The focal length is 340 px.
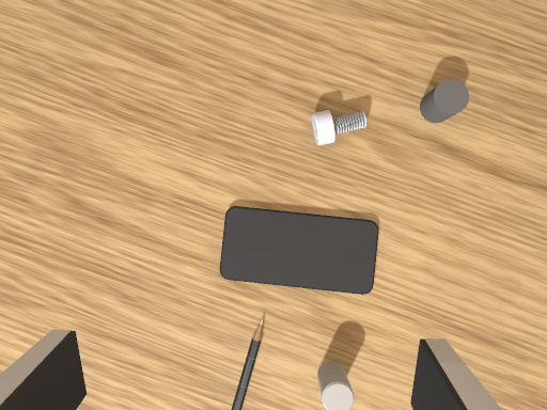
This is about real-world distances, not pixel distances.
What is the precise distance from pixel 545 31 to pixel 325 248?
301mm

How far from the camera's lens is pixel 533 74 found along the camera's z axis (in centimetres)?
33.1

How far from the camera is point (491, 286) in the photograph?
1.074 feet

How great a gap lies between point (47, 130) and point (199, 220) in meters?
0.177

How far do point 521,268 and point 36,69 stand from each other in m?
0.515

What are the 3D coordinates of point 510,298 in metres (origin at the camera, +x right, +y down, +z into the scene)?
(0.227, 0.090, 0.327)

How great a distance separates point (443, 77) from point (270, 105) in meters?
0.171

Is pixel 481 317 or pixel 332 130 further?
pixel 481 317

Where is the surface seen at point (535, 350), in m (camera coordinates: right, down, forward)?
(0.250, 0.139, 0.325)

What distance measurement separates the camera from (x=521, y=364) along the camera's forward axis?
1.066 ft

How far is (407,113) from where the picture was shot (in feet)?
1.092

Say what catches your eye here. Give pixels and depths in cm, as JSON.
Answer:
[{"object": "phone", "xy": [299, 250], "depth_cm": 32.4}, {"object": "cylinder", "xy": [334, 387], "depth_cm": 28.8}, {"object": "bolt", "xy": [334, 125], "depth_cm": 31.3}, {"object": "pencil", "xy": [248, 368], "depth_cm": 32.2}]

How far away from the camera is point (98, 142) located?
0.339 meters

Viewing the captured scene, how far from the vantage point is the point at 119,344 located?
334 mm

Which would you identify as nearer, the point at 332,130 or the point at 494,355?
the point at 332,130

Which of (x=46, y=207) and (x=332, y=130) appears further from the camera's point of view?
(x=46, y=207)

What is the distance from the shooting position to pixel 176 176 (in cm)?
33.7

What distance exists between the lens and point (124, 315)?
0.335 m
